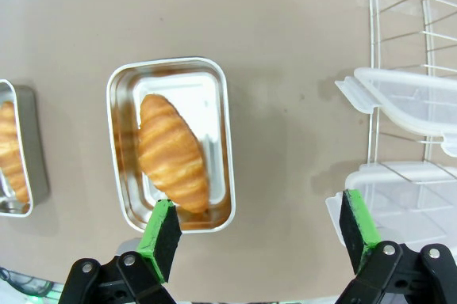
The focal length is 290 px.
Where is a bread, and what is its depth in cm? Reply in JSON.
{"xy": [171, 161], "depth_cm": 29.6}
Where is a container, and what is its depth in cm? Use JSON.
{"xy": [191, 81], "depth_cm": 32.6}
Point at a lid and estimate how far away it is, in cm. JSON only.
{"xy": [392, 89], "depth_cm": 26.6}
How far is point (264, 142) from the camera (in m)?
0.344
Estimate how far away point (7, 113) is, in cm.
28.8
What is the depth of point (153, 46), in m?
0.321
